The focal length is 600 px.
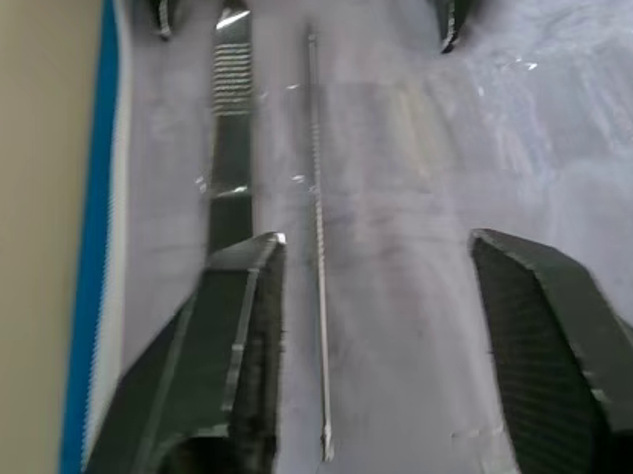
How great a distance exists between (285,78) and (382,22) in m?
0.034

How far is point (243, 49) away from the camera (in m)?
0.156

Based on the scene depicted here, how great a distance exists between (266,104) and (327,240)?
0.130 feet

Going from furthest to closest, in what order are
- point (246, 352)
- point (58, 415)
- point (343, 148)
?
point (343, 148) → point (58, 415) → point (246, 352)

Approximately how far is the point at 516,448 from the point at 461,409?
4.5 centimetres

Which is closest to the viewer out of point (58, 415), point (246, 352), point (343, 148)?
point (246, 352)

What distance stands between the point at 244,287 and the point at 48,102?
0.106 meters

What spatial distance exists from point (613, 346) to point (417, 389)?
0.213ft

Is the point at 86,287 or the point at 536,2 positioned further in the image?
the point at 536,2

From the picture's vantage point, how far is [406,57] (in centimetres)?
16.0

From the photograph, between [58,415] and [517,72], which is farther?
[517,72]

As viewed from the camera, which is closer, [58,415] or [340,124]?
[58,415]

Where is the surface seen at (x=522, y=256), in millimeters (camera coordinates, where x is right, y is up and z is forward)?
(27, -3, 80)

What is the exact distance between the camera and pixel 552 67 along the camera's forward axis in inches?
6.28

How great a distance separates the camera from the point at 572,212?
143 mm

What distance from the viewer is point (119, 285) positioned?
130 mm

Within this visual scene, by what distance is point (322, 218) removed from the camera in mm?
138

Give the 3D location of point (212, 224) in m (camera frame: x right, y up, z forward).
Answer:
(-0.023, 0.003, 0.135)

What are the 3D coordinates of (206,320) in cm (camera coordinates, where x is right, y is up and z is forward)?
(-1.3, -1.0, 7.0)

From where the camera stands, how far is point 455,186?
0.145m

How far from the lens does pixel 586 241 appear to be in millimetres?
140

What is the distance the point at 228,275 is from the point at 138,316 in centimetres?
5.9

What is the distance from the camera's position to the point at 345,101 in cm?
15.3
